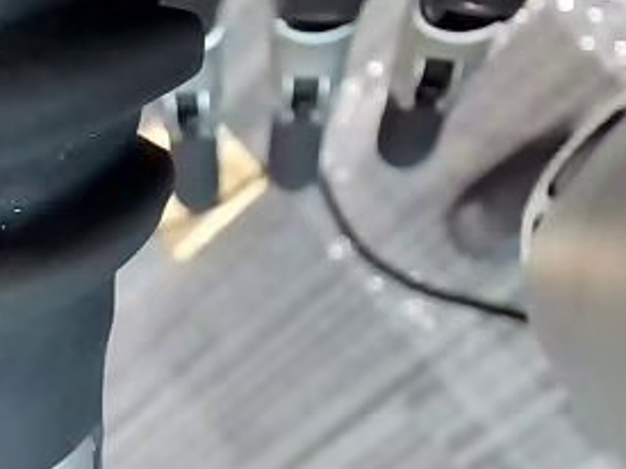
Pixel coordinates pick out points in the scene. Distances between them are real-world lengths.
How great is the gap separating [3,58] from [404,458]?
0.592m

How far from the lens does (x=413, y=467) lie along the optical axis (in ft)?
1.933

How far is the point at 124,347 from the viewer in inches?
24.40

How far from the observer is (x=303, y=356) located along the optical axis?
59.6 cm

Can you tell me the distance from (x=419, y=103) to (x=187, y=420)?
51.3 centimetres

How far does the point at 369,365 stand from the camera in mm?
589

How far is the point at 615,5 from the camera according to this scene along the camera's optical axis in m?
0.530

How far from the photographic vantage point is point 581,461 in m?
0.568

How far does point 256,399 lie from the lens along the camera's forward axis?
0.606 metres

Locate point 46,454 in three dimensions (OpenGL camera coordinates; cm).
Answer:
(-2.6, -2.1, -6.2)

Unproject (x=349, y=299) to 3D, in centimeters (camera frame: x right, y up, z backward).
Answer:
(2.9, -5.6, -58.7)

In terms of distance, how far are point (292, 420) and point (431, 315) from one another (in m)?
0.152

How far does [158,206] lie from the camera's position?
65 mm

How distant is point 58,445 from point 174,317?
0.560 meters

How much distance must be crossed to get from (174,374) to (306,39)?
517 mm

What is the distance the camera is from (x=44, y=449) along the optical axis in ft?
0.203

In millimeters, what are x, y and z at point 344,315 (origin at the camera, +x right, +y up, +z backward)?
(26, -70, -589)
